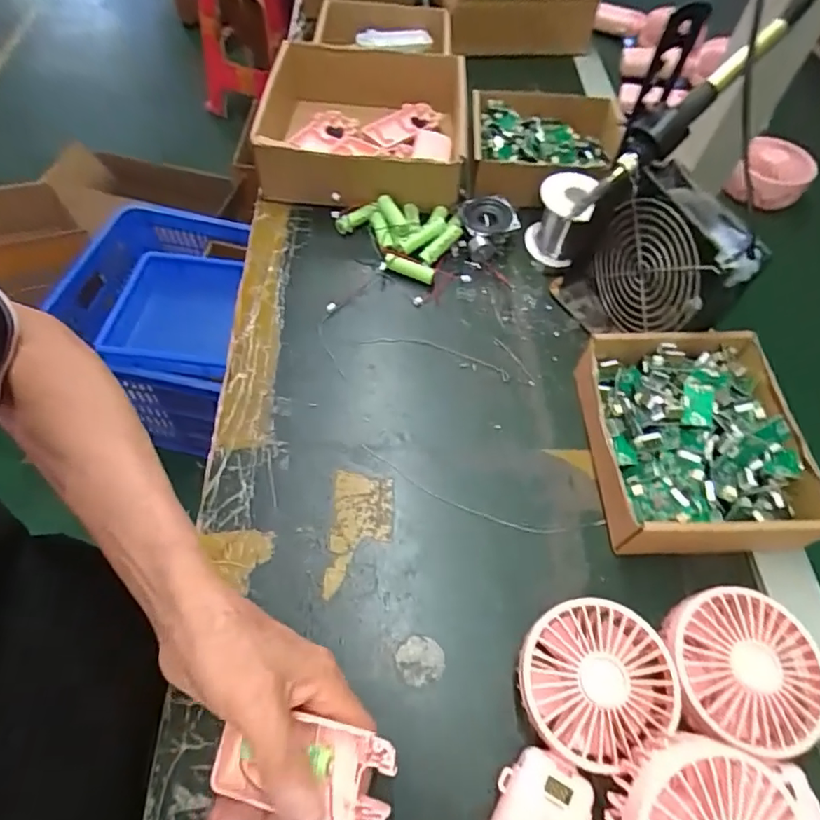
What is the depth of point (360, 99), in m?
0.574
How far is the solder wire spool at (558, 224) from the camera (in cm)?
53.0
